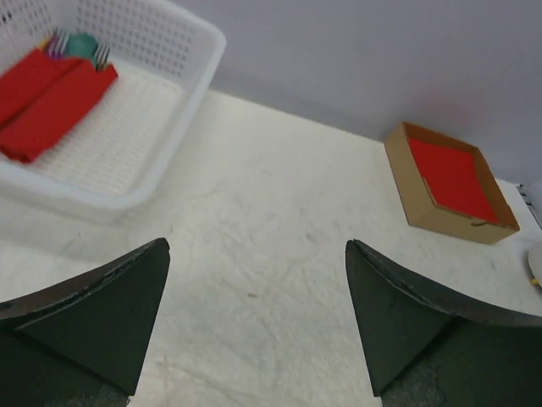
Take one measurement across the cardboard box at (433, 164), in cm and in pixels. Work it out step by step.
Physical span ≈ 24.9 cm
Opposite edges: (412, 124), (472, 240)
Span in the image = √((472 − 412)² + (240 − 124)²) = 131 px
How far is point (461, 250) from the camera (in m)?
0.59
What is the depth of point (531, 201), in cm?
85.1
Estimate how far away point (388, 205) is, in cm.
58.3
